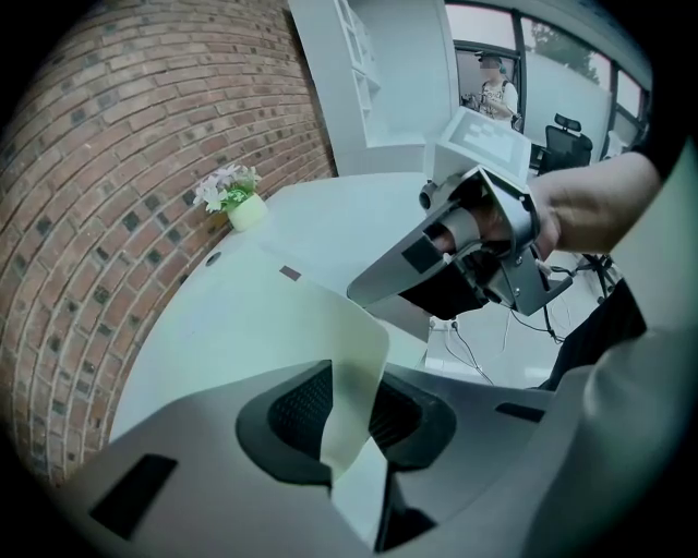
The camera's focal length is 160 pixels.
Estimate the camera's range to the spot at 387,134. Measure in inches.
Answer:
I'd say 32.3 in.
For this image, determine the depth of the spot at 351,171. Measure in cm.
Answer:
The camera is 101.0 cm from the spot at 351,171.
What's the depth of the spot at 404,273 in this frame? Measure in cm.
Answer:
It's about 10.6 cm away.
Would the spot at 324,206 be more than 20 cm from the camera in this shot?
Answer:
yes
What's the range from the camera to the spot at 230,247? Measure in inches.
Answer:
16.0 in.
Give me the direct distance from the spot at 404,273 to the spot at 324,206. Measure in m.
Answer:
Roughly 0.372 m in a straight line.
